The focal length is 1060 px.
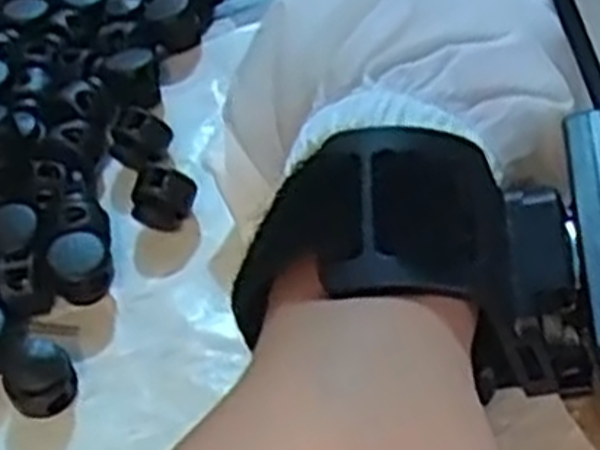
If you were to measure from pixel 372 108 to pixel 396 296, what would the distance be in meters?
0.057

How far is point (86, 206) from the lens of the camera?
29.3cm

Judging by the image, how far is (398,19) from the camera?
240mm

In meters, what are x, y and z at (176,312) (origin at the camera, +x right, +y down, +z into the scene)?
(-0.033, 0.023, 0.283)

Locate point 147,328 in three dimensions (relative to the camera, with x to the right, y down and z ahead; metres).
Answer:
(-0.040, 0.028, 0.282)

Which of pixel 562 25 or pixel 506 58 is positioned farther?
pixel 562 25

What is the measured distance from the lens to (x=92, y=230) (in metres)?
0.286

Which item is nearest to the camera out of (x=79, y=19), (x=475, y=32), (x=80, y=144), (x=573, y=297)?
(x=573, y=297)

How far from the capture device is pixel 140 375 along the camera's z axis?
10.68 inches

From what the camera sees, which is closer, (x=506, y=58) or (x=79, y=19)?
(x=506, y=58)

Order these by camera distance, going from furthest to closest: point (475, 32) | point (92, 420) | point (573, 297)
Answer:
point (92, 420)
point (475, 32)
point (573, 297)

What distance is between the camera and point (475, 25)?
23.9cm

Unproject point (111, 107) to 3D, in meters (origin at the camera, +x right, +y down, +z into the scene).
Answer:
(-0.056, -0.035, 0.323)

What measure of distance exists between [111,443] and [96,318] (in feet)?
0.135

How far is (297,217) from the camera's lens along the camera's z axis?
0.211m

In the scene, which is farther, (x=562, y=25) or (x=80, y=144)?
(x=80, y=144)

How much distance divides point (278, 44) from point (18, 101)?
0.110 metres

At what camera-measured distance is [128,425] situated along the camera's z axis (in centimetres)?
26.1

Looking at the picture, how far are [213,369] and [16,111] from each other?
11.0 centimetres

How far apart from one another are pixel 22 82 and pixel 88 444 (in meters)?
0.125

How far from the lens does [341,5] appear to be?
0.806ft

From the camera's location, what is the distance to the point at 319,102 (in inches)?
9.52

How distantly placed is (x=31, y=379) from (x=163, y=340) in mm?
36
